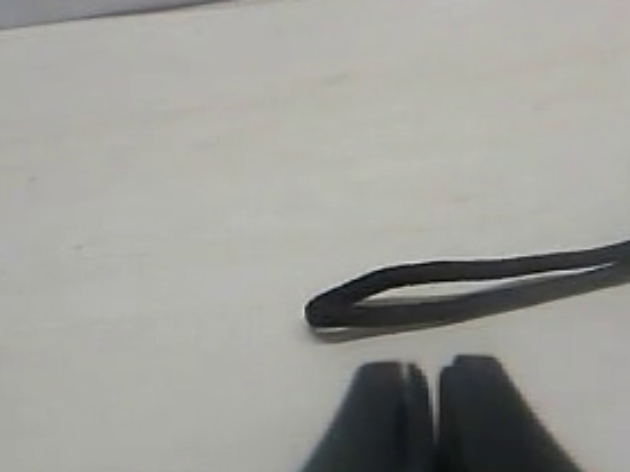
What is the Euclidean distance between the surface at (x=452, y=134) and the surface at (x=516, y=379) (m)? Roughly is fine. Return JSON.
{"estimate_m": 0.17}
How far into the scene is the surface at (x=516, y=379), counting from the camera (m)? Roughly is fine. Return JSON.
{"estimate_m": 0.38}
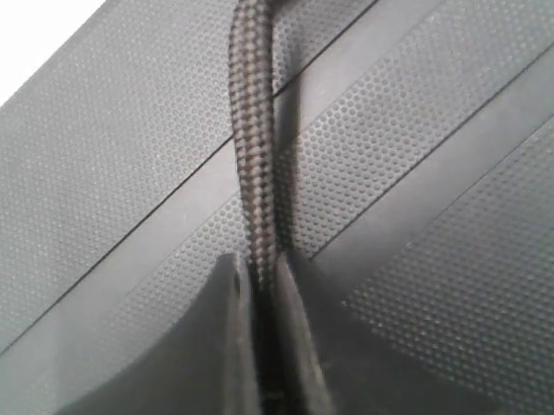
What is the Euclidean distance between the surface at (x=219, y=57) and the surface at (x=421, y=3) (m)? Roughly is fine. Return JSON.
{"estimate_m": 0.05}
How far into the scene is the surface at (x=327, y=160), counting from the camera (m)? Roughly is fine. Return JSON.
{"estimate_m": 0.12}
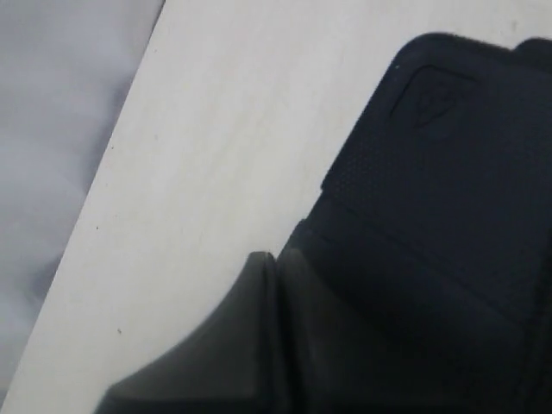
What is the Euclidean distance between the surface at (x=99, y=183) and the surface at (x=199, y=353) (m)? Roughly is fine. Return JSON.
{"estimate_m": 0.37}
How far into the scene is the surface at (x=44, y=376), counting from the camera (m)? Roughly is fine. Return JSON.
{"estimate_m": 0.37}
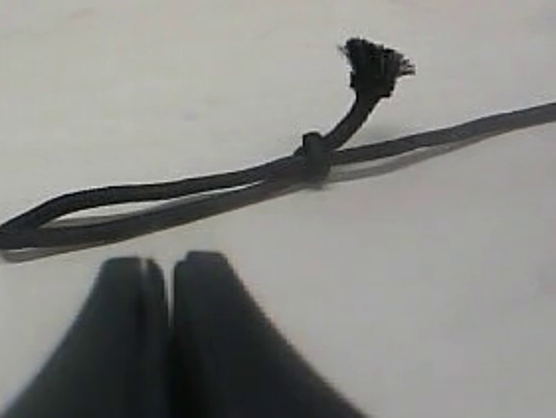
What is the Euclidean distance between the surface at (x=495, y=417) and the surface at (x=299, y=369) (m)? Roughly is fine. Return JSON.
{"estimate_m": 0.26}
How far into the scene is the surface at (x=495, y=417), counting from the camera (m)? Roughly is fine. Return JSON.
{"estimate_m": 0.34}
